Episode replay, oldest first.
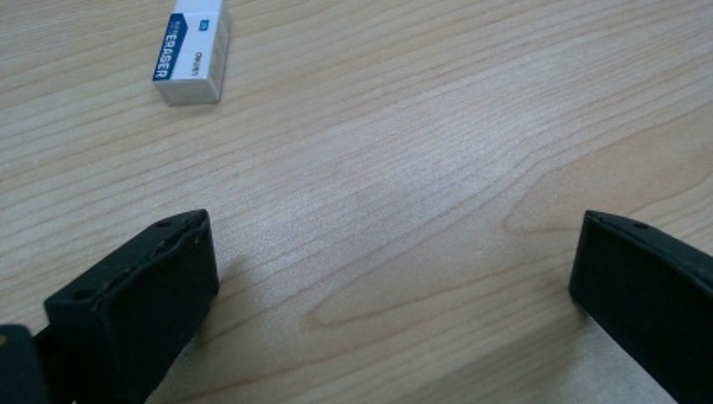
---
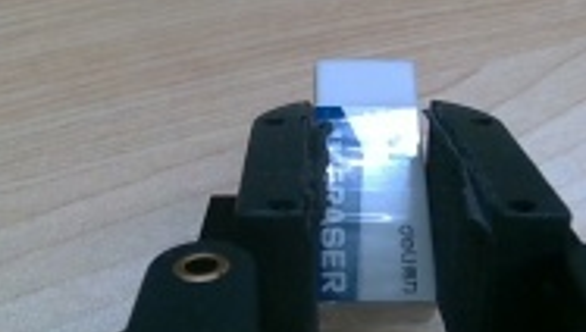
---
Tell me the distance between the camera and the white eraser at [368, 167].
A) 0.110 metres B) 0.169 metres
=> A
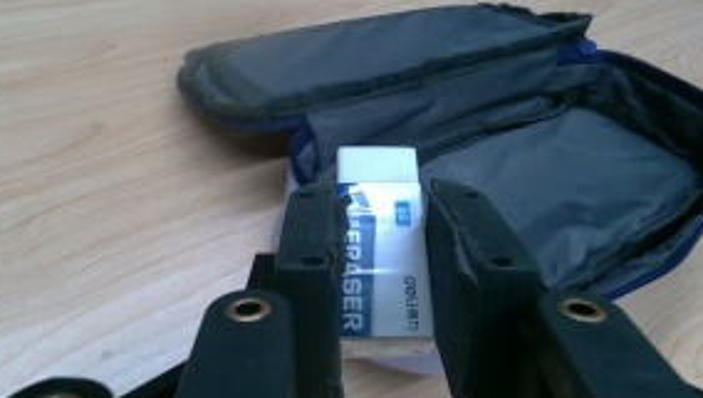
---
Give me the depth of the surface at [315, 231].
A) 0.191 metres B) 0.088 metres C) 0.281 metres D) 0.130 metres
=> B
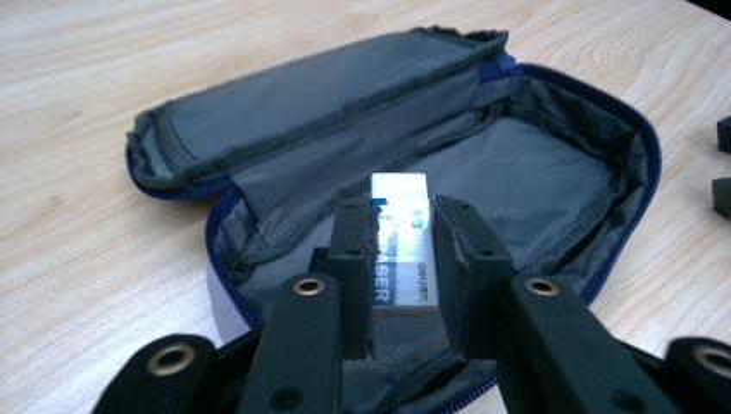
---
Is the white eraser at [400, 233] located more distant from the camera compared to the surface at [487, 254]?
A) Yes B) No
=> A
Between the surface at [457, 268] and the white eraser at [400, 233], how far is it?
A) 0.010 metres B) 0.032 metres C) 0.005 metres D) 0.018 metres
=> B
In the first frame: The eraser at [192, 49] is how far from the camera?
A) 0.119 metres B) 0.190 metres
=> A
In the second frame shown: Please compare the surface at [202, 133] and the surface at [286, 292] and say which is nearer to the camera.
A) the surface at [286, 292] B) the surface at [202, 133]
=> A
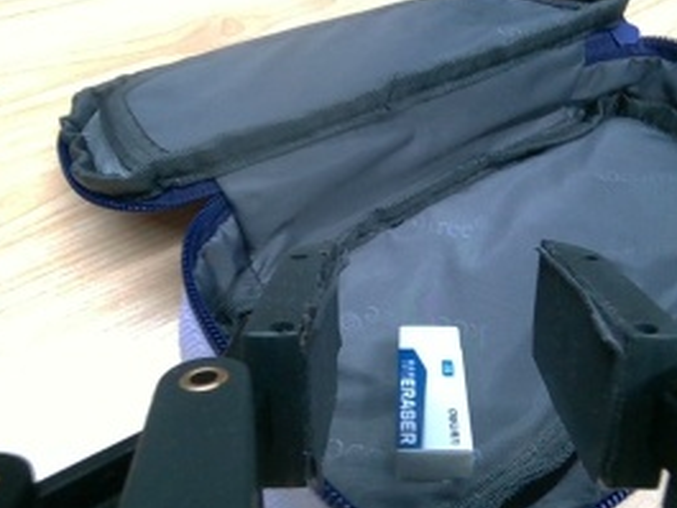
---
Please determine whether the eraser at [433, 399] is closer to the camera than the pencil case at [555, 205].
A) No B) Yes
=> B
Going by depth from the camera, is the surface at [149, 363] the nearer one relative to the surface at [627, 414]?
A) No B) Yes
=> A
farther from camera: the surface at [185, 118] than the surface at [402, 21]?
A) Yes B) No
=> B
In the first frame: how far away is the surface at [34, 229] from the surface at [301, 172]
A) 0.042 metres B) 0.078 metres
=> B
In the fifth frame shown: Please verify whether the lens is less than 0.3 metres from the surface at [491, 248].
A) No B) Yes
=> B
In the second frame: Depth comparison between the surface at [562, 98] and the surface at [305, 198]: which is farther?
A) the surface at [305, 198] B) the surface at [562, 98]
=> B
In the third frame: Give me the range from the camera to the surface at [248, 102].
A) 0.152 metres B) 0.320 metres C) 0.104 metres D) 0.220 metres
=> D
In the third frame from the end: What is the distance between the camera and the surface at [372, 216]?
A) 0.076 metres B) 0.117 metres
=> B
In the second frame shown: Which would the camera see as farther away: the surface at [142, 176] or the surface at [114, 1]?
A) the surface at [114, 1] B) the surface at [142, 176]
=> A
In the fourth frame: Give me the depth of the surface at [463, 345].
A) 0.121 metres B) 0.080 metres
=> B
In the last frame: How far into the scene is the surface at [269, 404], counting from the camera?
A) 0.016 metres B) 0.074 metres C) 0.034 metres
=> B
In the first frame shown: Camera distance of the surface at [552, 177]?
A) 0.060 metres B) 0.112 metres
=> B
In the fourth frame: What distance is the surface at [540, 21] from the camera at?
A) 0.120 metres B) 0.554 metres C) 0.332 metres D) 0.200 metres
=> C
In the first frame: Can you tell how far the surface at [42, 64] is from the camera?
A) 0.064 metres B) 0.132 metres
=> B
